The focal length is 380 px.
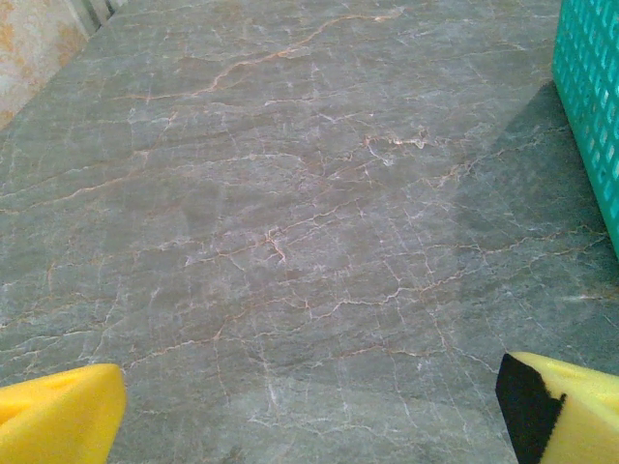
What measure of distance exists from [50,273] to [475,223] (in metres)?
0.22

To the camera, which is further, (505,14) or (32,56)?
(32,56)

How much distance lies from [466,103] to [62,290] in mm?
262

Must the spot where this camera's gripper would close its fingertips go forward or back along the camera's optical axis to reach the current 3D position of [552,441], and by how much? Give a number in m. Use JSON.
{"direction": "back", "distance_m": 0.019}

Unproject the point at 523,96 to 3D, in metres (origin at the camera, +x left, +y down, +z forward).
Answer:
(-0.145, -0.091, 0.250)

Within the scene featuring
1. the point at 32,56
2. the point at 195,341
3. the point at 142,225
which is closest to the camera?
the point at 195,341

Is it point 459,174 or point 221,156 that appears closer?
point 459,174

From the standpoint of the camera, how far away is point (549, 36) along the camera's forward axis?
0.29m

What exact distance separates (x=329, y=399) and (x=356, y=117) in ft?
0.58

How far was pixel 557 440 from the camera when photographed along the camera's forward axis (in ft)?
0.24

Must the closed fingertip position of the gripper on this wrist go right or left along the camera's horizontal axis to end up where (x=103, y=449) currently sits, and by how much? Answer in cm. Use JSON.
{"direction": "left", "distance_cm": 4.7}

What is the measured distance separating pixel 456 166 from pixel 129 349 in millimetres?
194

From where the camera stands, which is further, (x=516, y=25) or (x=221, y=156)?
(x=516, y=25)

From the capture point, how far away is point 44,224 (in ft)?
0.71

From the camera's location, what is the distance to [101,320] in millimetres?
177

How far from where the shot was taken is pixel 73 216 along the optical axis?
0.22m

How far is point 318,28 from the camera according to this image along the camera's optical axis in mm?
327

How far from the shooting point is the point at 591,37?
0.628ft

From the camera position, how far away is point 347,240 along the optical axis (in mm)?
192

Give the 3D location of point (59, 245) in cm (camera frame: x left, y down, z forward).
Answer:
(13.4, 0.7, 20.7)

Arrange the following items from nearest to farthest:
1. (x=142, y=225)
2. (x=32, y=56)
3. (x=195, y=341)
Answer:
(x=195, y=341) → (x=142, y=225) → (x=32, y=56)

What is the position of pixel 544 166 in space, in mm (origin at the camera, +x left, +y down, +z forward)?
(-134, -37, 211)

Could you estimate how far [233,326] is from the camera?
6.68 inches

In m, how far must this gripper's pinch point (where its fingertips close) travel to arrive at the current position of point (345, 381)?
0.07

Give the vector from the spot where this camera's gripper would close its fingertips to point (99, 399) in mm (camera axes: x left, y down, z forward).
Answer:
(47, 3, -9)

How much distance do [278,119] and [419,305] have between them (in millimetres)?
156

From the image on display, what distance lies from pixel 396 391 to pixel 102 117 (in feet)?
0.87
